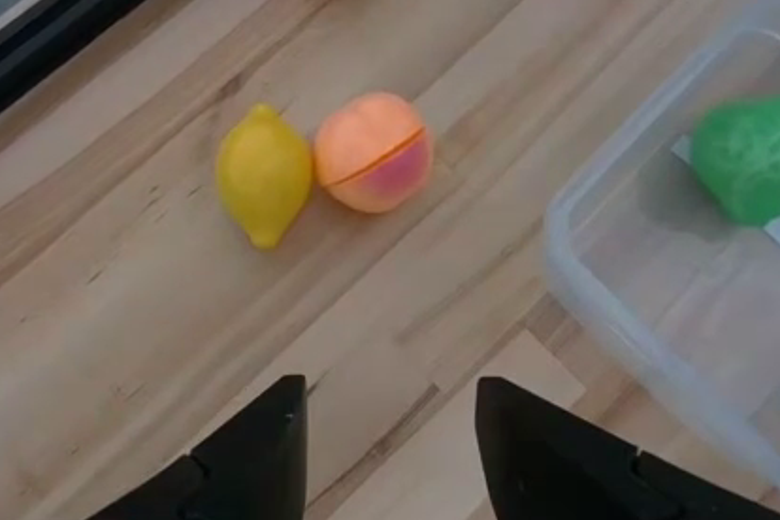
**Was the camera aimed too far right to have the lemon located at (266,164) centred?
(A) yes
(B) no**
A

**If the lemon were pushed to the left in the image, would it end up nearer the photo's centre?
(A) no
(B) yes**
A

